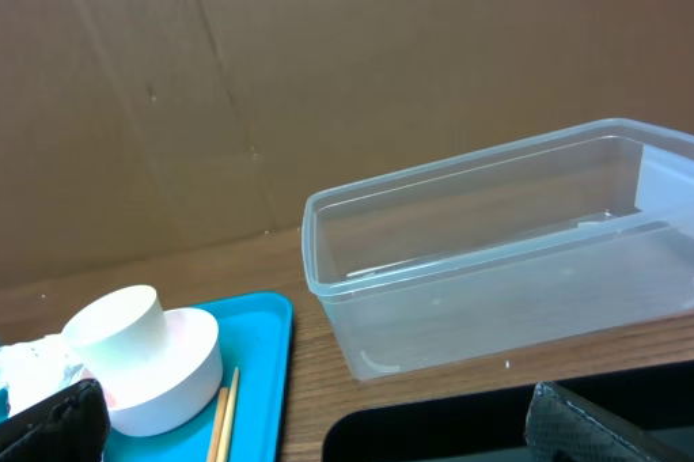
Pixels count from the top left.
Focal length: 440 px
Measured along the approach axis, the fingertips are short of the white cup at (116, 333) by 0.19 metres.
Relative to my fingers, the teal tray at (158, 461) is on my left.
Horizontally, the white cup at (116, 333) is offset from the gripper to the left.
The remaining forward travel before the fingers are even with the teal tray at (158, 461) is 0.16 metres.
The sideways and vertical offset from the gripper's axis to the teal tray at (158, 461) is 0.12 metres left and 0.21 metres down.
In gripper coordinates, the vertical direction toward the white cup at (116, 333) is down.
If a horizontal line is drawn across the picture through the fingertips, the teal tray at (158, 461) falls below it.
